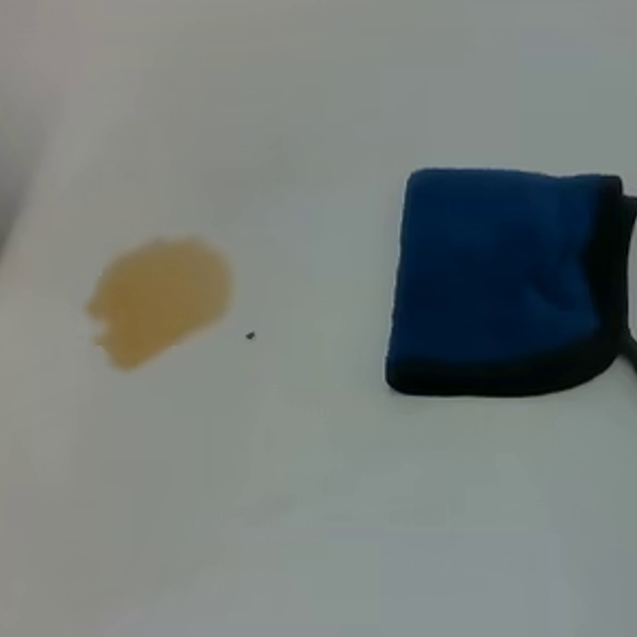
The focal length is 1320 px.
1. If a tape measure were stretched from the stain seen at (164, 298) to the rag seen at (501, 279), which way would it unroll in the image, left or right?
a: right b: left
a
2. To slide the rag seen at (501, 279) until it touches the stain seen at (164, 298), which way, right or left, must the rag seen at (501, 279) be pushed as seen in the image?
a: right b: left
b
